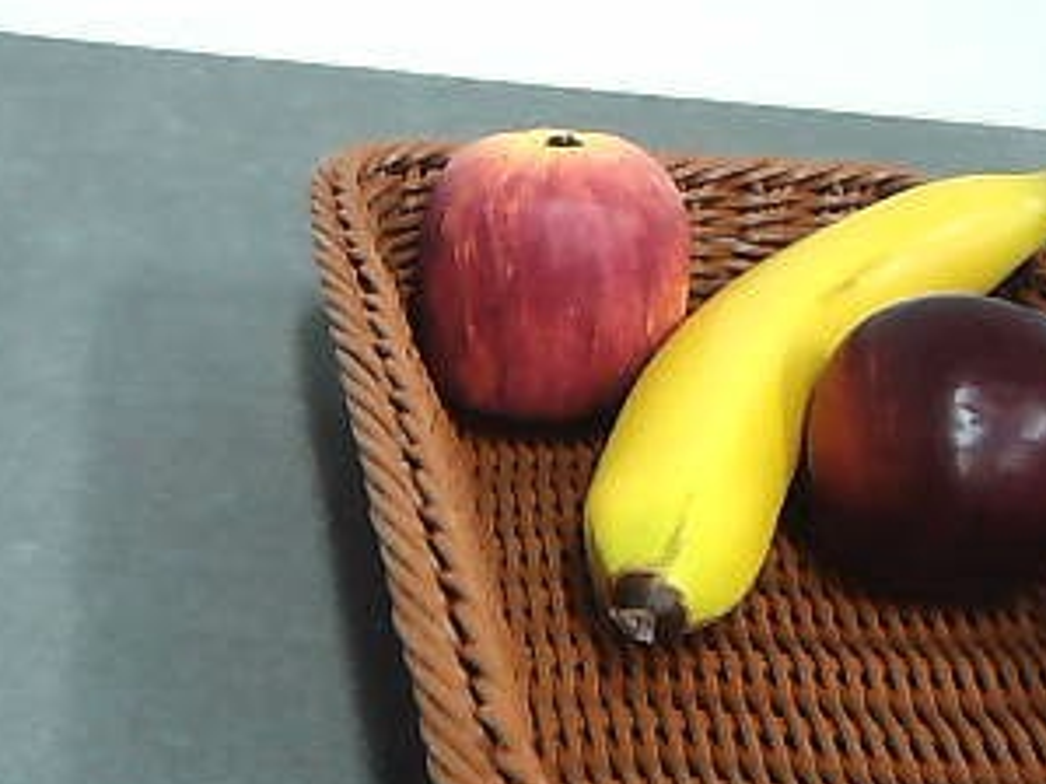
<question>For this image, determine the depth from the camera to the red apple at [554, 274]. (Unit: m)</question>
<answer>about 0.376 meters</answer>
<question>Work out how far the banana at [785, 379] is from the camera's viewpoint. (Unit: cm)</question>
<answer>about 36.4 centimeters</answer>
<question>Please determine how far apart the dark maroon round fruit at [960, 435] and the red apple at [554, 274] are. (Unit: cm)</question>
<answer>about 9.9 centimeters</answer>
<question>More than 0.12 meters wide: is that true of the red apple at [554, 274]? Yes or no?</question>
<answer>no</answer>
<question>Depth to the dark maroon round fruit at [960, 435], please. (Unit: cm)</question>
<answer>about 33.2 centimeters</answer>
